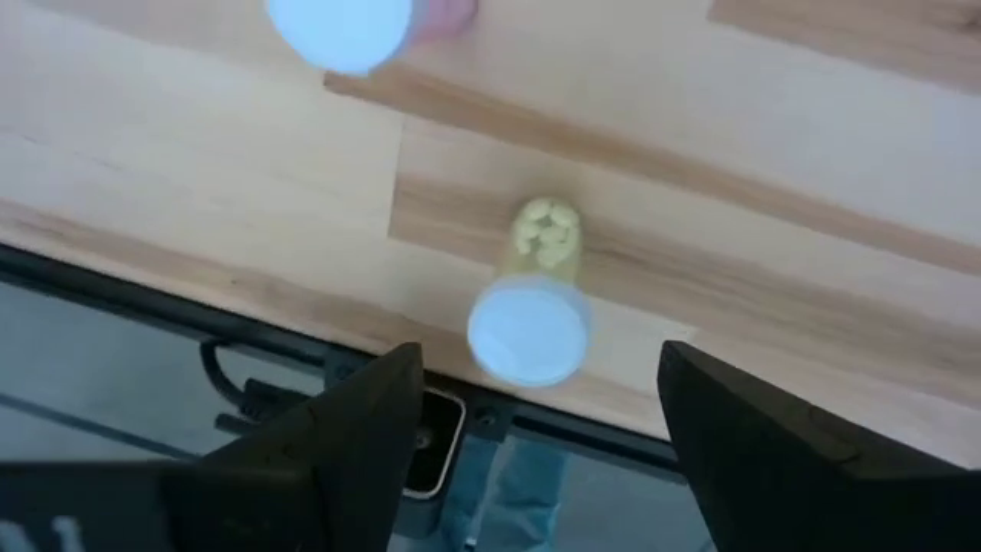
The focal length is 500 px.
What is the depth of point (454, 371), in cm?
19.3
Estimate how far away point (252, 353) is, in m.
0.203
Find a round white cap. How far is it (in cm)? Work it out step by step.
Pixel: (529, 316)
Opposite edges: (468, 331), (589, 331)
Span in the image = 589 - 468 = 121 px
Real span ~ 2.6 cm
Depth = focal length * real span / span in the image = 500 * 2.6 / 121 = 10.7 cm
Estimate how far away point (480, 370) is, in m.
0.190
